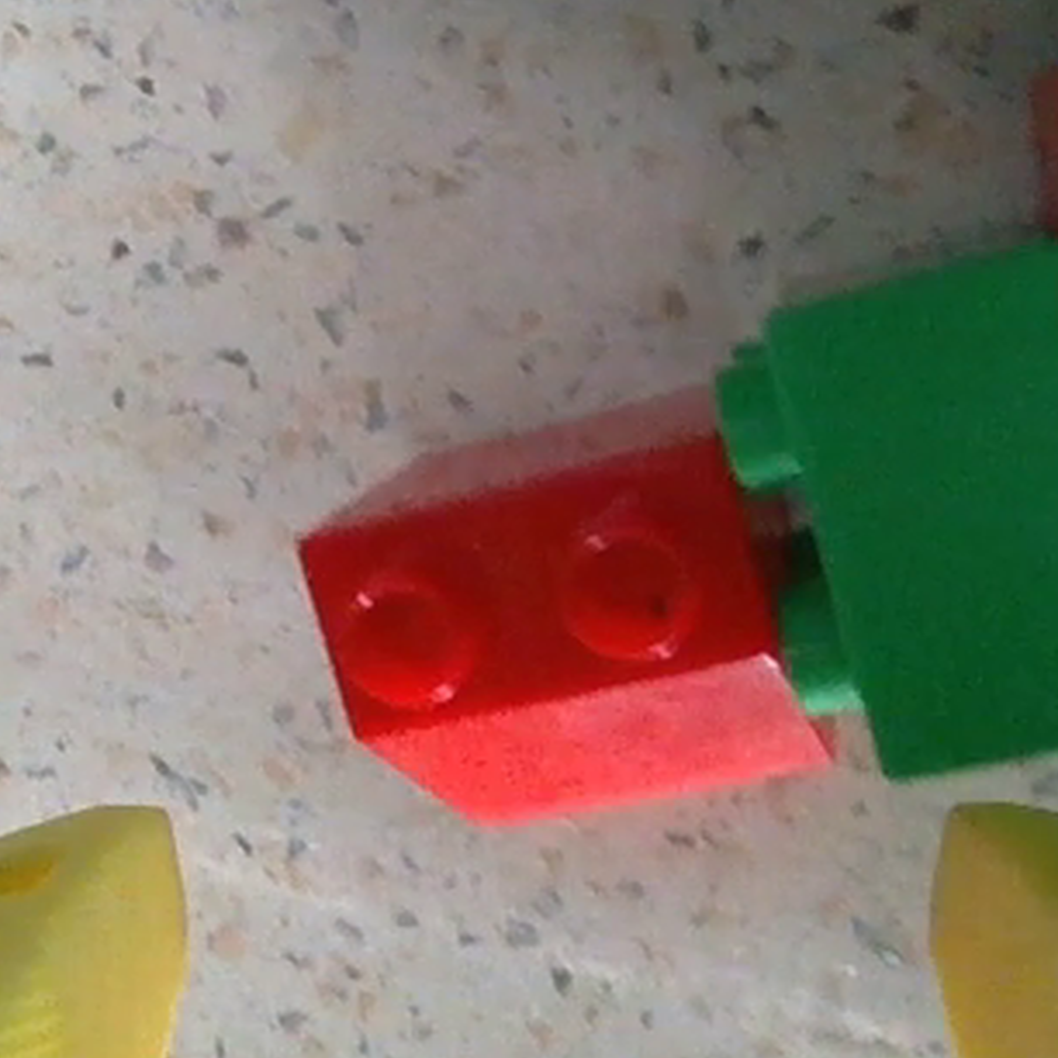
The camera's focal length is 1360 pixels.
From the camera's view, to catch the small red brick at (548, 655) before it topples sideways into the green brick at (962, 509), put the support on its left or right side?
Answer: right
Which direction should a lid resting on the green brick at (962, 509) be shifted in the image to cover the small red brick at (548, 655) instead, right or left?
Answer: left
